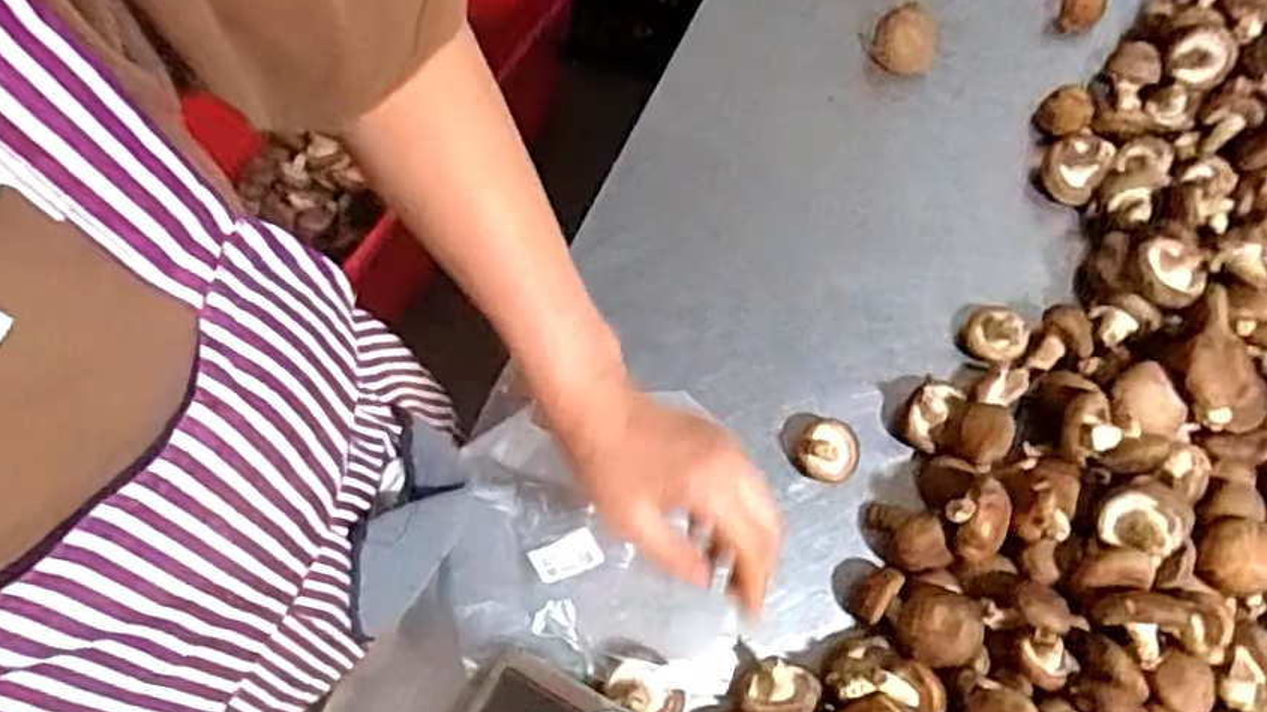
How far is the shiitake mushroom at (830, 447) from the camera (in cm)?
67.9
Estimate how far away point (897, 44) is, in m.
0.742
